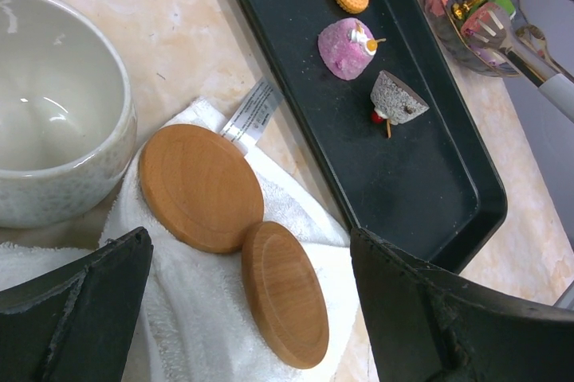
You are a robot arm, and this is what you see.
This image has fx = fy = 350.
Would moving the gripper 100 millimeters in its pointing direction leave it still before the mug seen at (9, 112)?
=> Nope.
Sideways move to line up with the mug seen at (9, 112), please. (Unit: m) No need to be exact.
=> 0.13 meters left.
